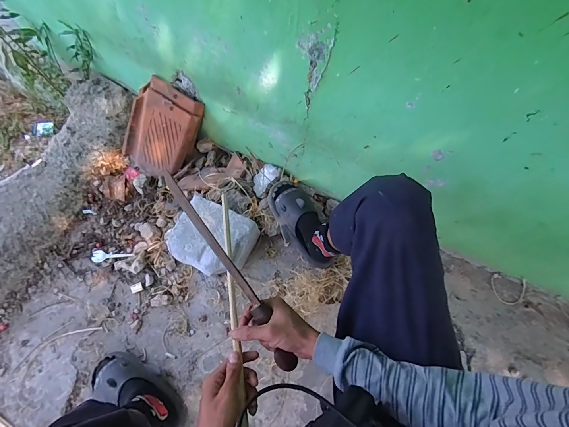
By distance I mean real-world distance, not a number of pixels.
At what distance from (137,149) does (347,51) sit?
821 millimetres

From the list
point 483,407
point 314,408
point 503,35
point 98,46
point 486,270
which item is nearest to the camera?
point 483,407

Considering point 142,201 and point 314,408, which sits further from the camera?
point 142,201

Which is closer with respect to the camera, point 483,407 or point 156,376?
point 483,407

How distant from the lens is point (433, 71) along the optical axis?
0.54m

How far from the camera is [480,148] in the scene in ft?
2.04

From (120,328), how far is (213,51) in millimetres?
817

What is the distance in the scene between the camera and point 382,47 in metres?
0.55

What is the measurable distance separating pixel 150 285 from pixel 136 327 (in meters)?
0.12

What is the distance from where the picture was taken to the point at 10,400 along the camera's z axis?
33.12 inches

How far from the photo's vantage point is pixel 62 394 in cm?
84.8

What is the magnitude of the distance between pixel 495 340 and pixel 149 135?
120.1cm

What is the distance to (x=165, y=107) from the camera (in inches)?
38.62

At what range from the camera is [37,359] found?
0.89m

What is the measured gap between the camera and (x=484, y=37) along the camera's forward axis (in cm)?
46.9

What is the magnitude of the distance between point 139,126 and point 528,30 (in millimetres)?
1030

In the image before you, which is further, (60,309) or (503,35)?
(60,309)

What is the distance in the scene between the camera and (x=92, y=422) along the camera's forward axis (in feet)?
1.41

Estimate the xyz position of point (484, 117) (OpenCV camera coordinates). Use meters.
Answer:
(0.363, -0.174, 0.570)

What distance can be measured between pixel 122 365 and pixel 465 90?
100.8 centimetres

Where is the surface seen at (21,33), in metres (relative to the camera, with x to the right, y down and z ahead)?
(-0.931, -0.637, 1.112)

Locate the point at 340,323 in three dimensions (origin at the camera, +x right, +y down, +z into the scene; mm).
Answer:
(95, 186, 529)

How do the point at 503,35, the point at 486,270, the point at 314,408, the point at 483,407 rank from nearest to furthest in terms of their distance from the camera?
1. the point at 483,407
2. the point at 503,35
3. the point at 314,408
4. the point at 486,270
